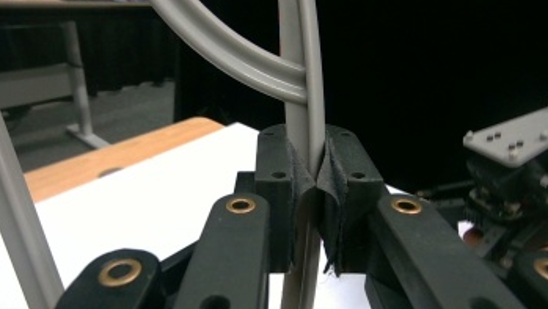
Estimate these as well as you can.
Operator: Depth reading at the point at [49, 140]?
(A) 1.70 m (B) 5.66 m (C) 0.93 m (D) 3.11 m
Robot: A
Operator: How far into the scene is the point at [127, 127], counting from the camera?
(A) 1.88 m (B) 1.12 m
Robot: A
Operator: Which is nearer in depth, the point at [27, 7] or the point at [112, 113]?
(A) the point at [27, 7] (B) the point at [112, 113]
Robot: A
